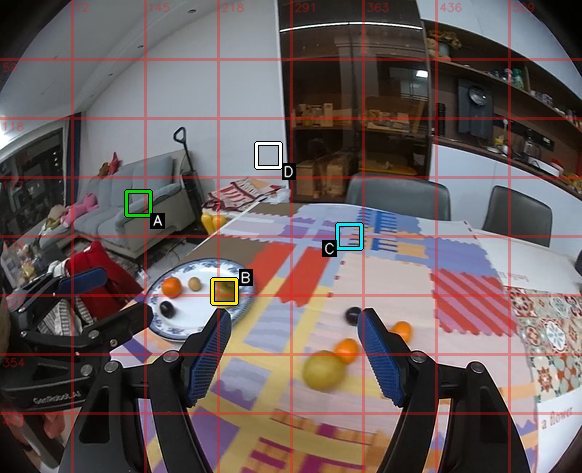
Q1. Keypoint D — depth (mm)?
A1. 1645 millimetres

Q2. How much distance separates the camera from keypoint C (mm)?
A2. 539 millimetres

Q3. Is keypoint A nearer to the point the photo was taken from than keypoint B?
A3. No

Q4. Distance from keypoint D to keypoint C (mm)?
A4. 1357 millimetres

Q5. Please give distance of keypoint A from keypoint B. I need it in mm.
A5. 1695 millimetres

